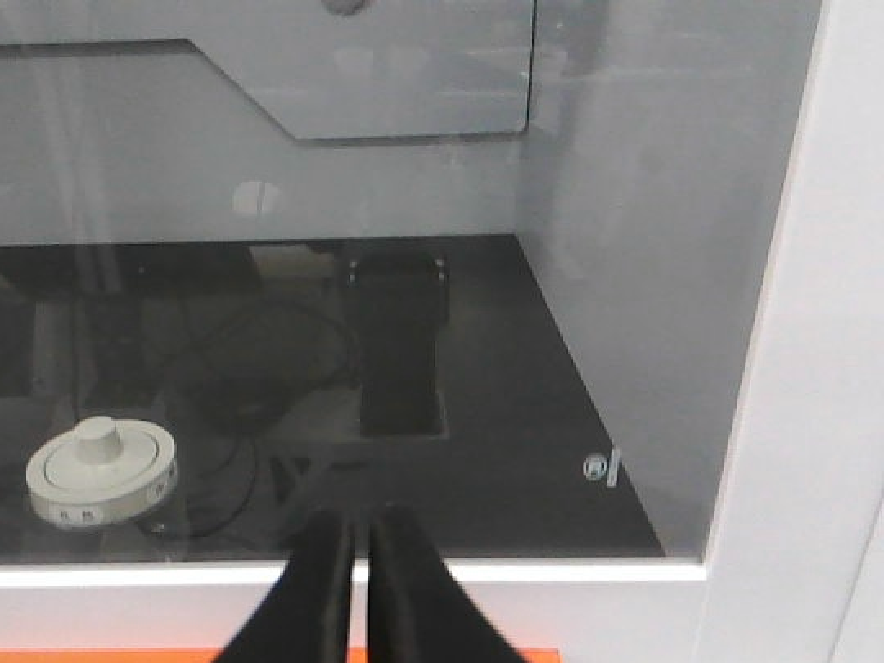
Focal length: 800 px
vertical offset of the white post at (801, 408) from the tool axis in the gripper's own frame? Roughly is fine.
Down by 3 centimeters.
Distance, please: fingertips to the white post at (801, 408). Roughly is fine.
Roughly 20 centimeters.
